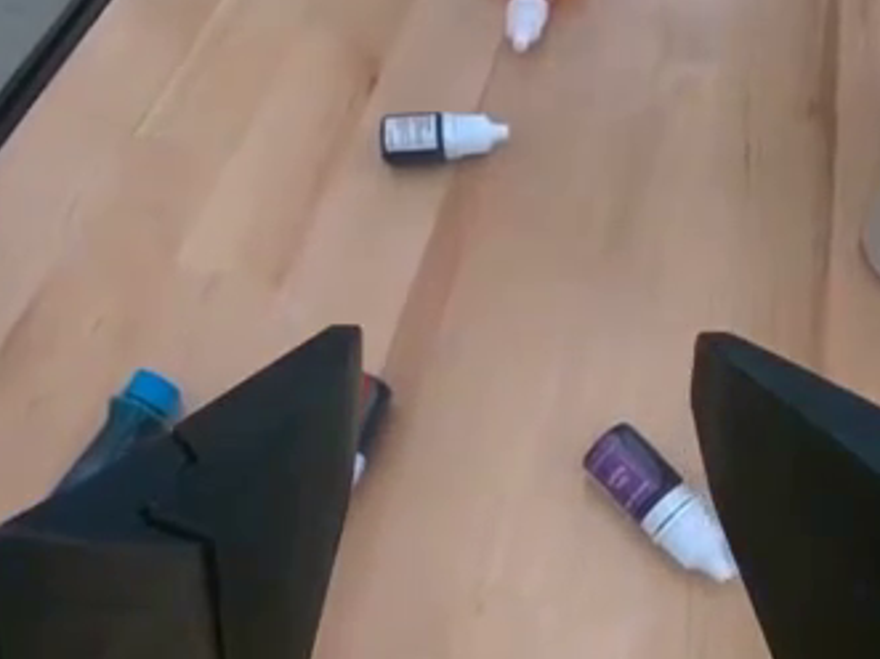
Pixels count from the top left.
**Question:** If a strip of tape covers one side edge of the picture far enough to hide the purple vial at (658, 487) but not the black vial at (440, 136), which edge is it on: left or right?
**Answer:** right

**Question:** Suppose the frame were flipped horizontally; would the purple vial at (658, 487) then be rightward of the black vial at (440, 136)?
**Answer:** no

